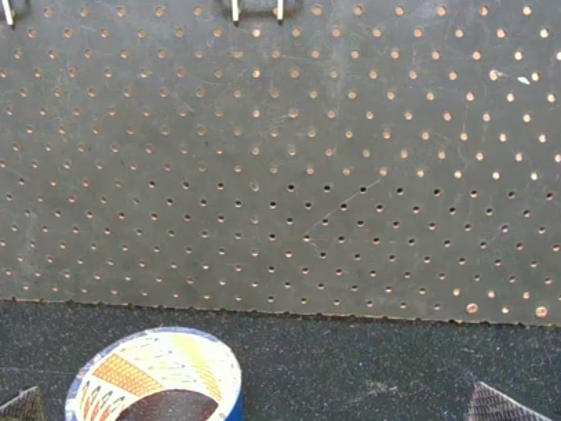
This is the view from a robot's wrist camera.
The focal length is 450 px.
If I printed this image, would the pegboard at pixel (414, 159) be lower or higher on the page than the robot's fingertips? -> Higher.
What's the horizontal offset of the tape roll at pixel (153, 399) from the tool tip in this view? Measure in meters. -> Left: 0.069 meters.
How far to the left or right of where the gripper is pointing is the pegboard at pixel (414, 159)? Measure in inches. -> Right: 4.0 inches.
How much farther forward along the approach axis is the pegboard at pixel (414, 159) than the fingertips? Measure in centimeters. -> About 23.0 centimeters.
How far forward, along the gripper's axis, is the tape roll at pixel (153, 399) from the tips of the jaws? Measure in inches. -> About 5.4 inches.
